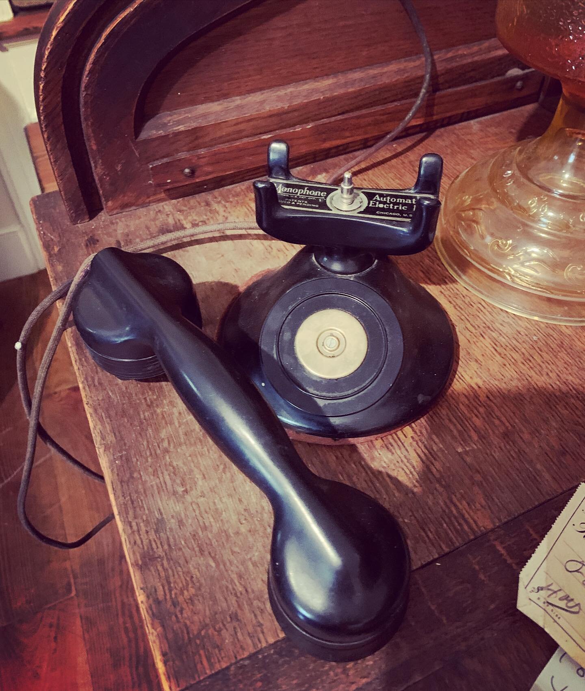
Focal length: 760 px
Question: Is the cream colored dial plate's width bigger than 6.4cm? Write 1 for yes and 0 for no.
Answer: 0

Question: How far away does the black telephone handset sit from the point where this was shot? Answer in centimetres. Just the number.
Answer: 37.7

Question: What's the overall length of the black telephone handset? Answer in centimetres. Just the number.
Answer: 24.2

